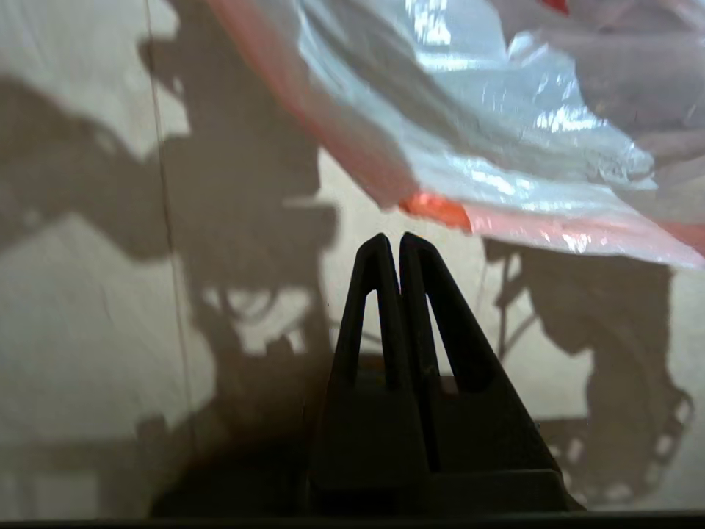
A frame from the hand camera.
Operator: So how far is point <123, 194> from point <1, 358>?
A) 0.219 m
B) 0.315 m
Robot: A
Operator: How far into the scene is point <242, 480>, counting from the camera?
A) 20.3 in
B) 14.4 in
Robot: A
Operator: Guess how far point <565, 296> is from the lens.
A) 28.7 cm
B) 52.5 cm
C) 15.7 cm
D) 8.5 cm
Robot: B
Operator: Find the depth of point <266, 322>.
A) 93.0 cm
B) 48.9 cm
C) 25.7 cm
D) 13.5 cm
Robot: B
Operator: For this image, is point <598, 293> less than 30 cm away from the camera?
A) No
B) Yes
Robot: A
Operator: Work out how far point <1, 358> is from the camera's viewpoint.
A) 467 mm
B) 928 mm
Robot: A
